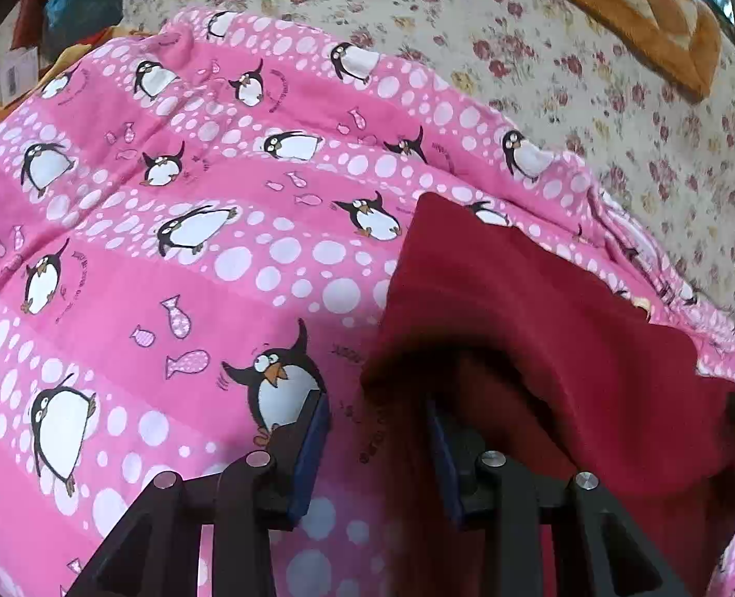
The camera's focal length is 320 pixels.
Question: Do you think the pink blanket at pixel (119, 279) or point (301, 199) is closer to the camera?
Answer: the pink blanket at pixel (119, 279)

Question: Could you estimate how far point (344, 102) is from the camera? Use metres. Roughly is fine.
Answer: about 0.27 m

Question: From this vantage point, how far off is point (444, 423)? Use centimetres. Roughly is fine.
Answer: about 9 cm

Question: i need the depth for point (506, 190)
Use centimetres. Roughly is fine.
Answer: about 27 cm

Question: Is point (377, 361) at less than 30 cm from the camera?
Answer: yes

